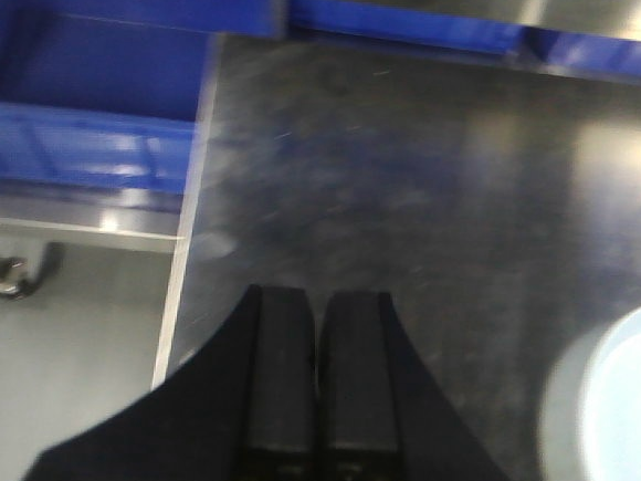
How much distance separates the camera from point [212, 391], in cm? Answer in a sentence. From the viewpoint of this photo, point [212, 391] is 8.1 cm away.
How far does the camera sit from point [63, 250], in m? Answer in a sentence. Relative to the camera, point [63, 250] sits at a depth of 1.139 m.
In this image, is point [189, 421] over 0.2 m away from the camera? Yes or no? no
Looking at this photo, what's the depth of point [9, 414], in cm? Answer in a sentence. Point [9, 414] has a depth from the camera of 101.9 cm.
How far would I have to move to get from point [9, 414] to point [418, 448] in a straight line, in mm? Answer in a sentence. The distance of point [9, 414] from point [418, 448] is about 1148 mm.
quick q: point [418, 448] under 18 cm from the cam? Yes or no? yes
